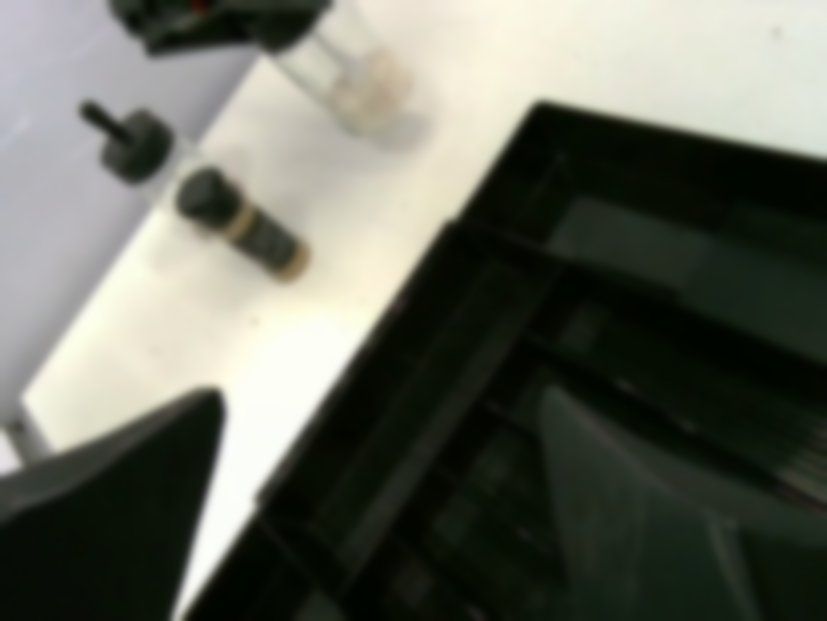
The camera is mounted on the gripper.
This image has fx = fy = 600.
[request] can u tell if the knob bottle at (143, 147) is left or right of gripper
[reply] left
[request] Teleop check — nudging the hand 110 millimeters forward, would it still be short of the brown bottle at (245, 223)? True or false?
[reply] true
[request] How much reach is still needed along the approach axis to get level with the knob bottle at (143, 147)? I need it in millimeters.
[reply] 340
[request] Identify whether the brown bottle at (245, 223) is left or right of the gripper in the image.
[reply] left
